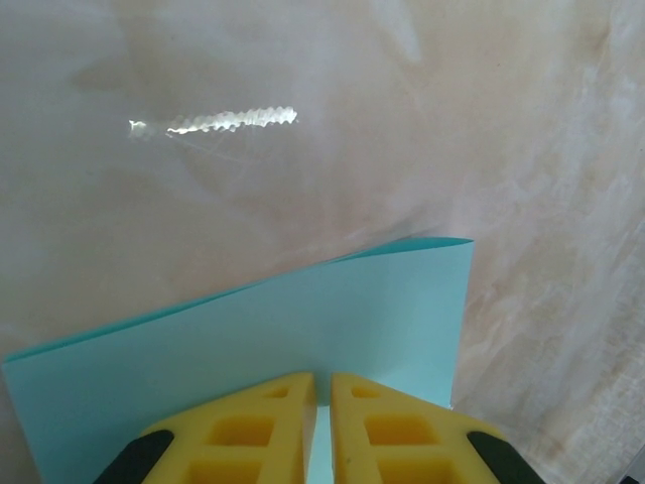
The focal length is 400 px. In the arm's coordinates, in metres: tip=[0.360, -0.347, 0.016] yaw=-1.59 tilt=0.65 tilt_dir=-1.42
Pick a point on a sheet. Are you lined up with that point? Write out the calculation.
Sheet: pixel (302, 323)
Going straight down, the gripper lands at: (318, 389)
Offset right in the picture ≈ -0.004 m
Offset up in the picture ≈ 0.020 m
Picture right, in the arm's axes = (cos(yaw), sin(yaw)) = (cos(-1.59), sin(-1.59)) = (-0.019, -1.000)
Picture up, in the arm's axes = (-sin(yaw), cos(yaw)) = (1.000, -0.019)
Move = offset right × picture right + offset up × picture up = -0.004 × (-0.019, -1.000) + 0.020 × (1.000, -0.019) = (0.020, 0.004) m
New position = tip + move = (0.360, -0.347) + (0.020, 0.004) = (0.380, -0.343) m
Length of the move = √(0.020² + 0.004²) = 0.02040 m
Lined up (within 0.02 m)? 0.02040 ≥ 0.02, so no
